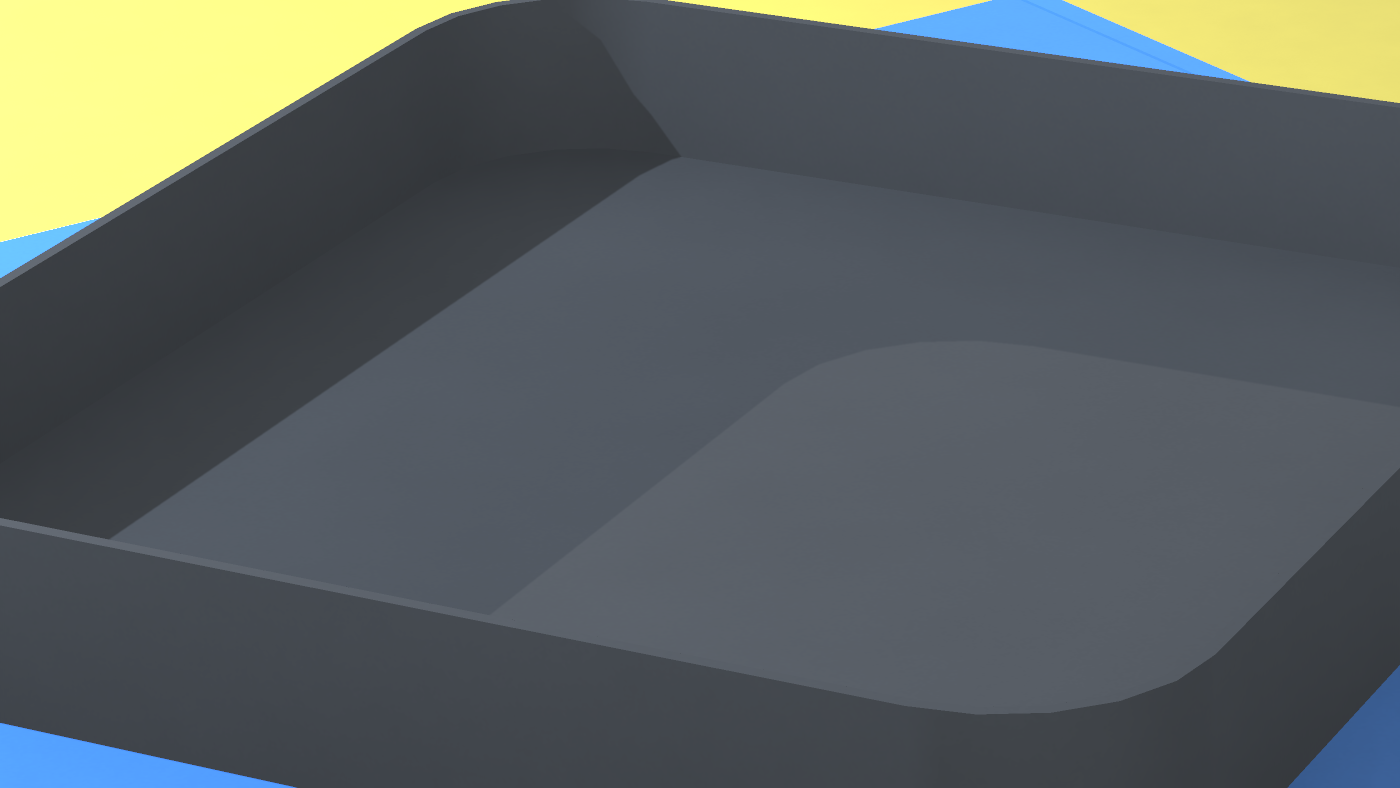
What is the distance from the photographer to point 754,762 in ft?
2.327

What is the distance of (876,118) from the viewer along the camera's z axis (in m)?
0.936

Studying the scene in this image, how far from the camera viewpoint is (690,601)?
790 mm

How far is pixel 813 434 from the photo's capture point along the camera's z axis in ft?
2.770

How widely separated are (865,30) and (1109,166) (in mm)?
48

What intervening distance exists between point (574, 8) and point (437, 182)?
3.8 cm

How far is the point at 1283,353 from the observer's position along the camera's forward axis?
86.8 cm

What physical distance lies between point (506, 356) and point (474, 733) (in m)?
0.156

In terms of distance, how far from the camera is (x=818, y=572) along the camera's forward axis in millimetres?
798

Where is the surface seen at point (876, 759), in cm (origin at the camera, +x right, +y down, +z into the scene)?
(2.2, 4.6, 70.0)

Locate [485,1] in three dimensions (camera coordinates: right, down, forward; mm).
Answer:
(-112, -204, 2897)

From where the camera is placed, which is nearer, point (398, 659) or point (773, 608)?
point (398, 659)

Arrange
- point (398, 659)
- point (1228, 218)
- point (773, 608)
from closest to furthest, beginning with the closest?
point (398, 659)
point (773, 608)
point (1228, 218)

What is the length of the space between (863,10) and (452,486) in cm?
204.9

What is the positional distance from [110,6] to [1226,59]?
1.926ft

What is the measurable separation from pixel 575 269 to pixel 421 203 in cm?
4.2

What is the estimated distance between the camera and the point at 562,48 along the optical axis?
955 mm

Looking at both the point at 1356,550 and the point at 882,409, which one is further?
the point at 882,409

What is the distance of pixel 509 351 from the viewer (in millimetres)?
879

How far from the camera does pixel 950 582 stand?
2.603 ft

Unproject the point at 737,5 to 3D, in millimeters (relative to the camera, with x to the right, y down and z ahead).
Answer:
(19, -201, 2878)

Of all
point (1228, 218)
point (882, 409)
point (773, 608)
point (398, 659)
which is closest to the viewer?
point (398, 659)

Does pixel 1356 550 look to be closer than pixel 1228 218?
Yes
